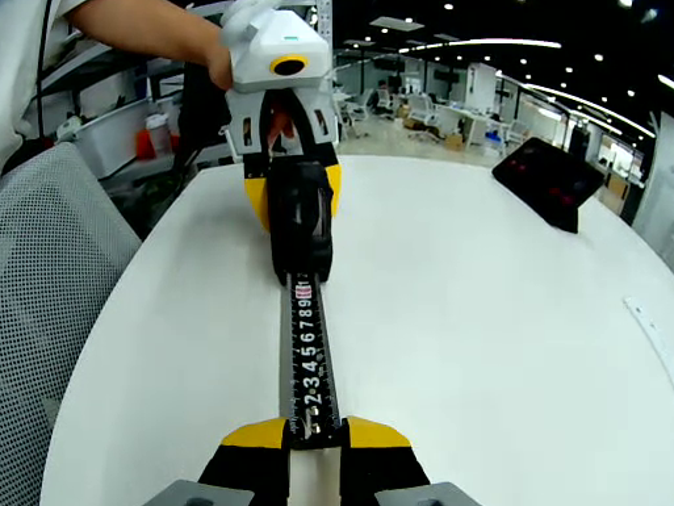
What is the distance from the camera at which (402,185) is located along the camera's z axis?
0.401 m

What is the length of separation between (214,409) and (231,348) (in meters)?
0.044

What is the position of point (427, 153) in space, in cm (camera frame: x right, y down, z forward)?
(119.0, -131.7, 335.1)

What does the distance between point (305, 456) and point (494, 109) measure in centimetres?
609.3

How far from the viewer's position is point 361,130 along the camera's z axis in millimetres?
4044

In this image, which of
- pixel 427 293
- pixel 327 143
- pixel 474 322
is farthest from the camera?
pixel 327 143

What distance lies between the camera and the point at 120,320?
0.173 metres

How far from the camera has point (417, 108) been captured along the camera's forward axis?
14.138 ft

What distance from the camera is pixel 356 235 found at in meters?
0.279

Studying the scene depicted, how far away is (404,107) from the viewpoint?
175.60 inches

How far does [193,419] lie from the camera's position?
0.119 meters

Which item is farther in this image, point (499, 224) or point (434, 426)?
point (499, 224)

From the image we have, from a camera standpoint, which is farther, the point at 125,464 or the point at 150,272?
the point at 150,272

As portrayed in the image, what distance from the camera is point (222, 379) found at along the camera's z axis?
0.144 meters

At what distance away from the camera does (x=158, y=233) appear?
287mm

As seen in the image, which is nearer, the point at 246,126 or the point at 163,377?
the point at 163,377

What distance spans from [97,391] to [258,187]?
20.8 cm

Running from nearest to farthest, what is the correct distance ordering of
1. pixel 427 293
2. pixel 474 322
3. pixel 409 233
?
1. pixel 474 322
2. pixel 427 293
3. pixel 409 233

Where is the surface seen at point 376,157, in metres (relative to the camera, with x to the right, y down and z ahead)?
(0.080, -0.192, 0.530)

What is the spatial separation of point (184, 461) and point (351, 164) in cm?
47.2

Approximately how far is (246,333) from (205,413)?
0.207 feet

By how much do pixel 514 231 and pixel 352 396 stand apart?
30.1 centimetres

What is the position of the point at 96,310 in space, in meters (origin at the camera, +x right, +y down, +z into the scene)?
(-0.242, 0.052, 0.199)
